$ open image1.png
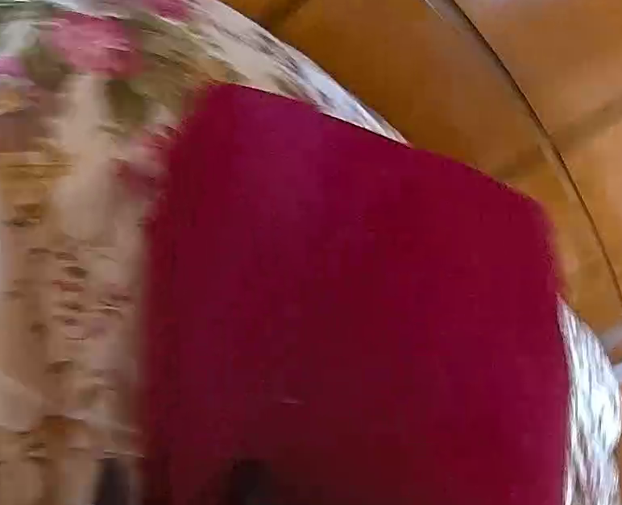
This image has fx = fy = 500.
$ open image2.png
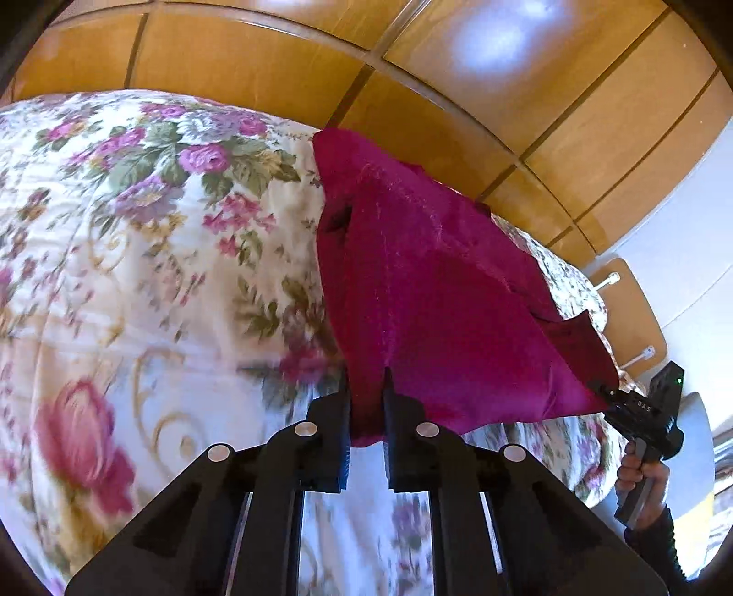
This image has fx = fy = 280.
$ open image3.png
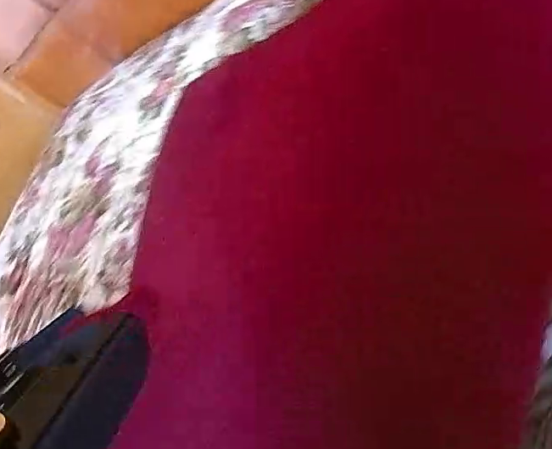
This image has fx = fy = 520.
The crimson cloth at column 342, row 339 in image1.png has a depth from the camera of 16.6 centimeters.
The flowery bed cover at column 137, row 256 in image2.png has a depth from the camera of 13.7 centimeters.
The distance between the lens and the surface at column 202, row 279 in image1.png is 15.8 centimeters.
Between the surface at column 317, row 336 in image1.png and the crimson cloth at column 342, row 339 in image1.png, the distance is 0.9 centimeters.
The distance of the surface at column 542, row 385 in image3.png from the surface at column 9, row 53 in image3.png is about 127.4 centimeters.
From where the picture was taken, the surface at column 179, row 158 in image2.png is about 18.9 centimeters away.
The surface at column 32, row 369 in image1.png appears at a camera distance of 12.0 centimeters.
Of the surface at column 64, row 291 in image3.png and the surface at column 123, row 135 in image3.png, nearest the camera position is the surface at column 64, row 291 in image3.png.
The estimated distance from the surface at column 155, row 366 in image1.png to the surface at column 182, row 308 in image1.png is 2.0 centimeters.
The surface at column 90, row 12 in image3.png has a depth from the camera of 85.7 centimeters.
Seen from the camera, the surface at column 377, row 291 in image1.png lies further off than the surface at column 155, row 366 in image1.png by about 3.3 centimeters.
